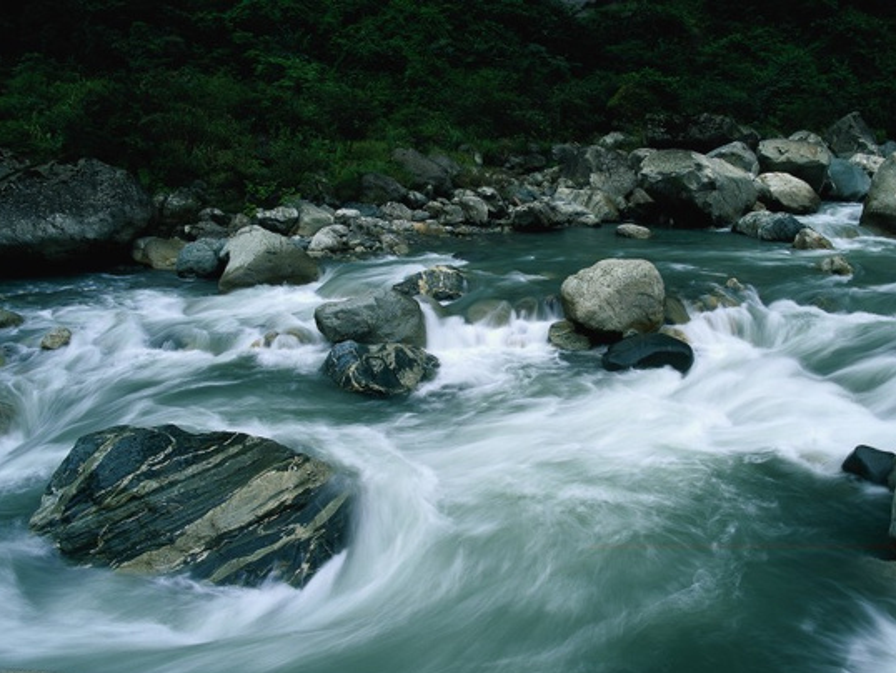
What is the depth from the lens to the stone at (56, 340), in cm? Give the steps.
Edges: (39, 343), (72, 333)
Physical span across the line of sight ≈ 40.8 cm
Span in the image = √((72 − 39)² + (343 − 333)²) = 34 px
Focal length ≈ 700 px
Distance from the camera = focal length × physical span ÷ span in the image = 700 × 40.8 ÷ 34 = 840.0 cm
